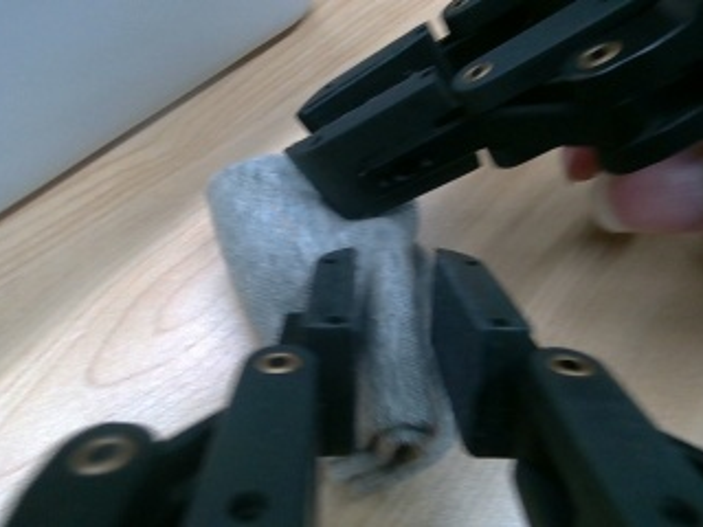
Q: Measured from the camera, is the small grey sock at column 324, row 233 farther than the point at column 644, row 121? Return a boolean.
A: True
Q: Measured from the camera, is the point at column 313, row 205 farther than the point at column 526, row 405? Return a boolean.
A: True
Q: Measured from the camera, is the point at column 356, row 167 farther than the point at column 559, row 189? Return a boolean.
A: False
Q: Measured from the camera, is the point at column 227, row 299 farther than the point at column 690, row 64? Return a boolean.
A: True
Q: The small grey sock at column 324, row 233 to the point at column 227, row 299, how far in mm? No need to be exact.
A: Roughly 45 millimeters.
